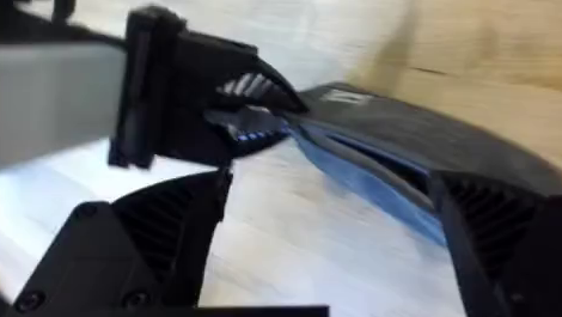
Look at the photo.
| closer to viewer pixel (536,16) vs pixel (96,120) | Pixel (96,120) |
| farther from lens, pixel (211,262) or pixel (438,47) | Pixel (211,262) |
| pixel (331,134) distance from lens | 28.8 centimeters |
| direct distance pixel (438,47)–pixel (13,108) | 29.8 centimeters |
